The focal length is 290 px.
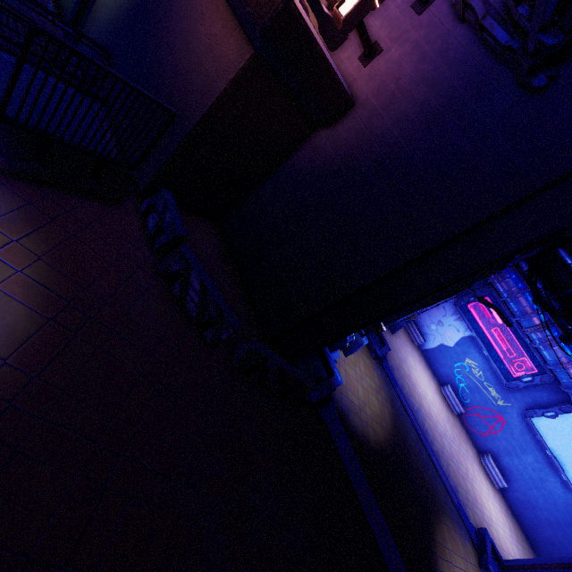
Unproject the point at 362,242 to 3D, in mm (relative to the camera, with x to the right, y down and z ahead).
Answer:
(2019, -1145, 7555)

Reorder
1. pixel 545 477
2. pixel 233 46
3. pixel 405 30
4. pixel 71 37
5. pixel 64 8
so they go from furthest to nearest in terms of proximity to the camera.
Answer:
1. pixel 545 477
2. pixel 71 37
3. pixel 64 8
4. pixel 405 30
5. pixel 233 46

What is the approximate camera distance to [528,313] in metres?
19.0

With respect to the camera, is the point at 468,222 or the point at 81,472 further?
the point at 468,222

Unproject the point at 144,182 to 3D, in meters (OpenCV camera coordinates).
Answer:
(-3.86, -2.81, 7.79)

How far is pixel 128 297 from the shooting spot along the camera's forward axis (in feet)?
20.4

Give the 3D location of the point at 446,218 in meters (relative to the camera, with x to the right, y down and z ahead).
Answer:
(3.66, -1.54, 6.52)

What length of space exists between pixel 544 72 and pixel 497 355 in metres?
22.5

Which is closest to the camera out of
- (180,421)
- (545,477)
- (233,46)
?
(180,421)

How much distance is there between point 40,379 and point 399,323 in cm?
2040

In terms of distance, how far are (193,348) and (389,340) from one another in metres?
15.9

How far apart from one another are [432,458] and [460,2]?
17662 millimetres

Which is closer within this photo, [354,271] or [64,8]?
[354,271]

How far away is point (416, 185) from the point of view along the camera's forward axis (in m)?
6.89

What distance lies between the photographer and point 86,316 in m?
5.34

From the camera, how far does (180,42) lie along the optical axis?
7.12m

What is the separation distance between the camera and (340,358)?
12.5m

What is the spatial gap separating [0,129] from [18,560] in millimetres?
6362

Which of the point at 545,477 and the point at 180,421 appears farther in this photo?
the point at 545,477

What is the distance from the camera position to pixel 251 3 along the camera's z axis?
17.7 ft

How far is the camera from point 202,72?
21.8 ft

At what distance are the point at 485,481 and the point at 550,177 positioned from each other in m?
23.7

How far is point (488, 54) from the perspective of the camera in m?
6.20
